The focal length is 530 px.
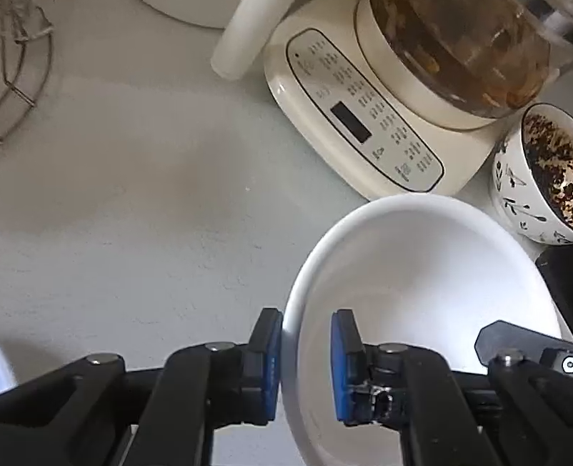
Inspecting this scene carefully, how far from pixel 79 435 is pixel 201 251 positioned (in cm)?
24.0

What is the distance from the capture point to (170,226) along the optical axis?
30.7cm

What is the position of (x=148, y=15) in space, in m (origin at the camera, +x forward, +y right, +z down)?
(0.349, -0.099, -0.152)

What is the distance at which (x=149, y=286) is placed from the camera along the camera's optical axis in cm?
29.0

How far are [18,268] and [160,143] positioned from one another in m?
0.117

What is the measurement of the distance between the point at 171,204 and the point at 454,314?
18.0 cm

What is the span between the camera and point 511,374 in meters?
0.094

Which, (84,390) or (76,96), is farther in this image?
(76,96)

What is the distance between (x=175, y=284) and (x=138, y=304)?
0.024 metres

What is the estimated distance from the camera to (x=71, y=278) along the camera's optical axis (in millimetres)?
273

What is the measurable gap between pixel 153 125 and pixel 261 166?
7.4 cm

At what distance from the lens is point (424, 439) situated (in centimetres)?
7.1

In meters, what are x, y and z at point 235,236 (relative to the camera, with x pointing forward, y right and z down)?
(0.323, -0.031, 0.002)

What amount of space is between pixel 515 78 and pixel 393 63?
8.6 centimetres

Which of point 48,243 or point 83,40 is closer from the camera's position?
point 48,243

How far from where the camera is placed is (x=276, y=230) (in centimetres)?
33.6

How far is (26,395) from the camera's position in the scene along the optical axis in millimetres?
80

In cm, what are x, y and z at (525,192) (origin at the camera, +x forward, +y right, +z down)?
(37.6, 18.0, -2.9)

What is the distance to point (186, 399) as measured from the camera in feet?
0.274

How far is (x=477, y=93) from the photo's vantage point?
343 mm

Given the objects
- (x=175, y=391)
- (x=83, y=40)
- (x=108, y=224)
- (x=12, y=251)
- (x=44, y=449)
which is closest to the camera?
(x=44, y=449)

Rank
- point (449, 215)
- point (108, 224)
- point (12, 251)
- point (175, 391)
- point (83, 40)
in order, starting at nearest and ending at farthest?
point (175, 391), point (449, 215), point (12, 251), point (108, 224), point (83, 40)

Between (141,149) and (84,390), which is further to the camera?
(141,149)
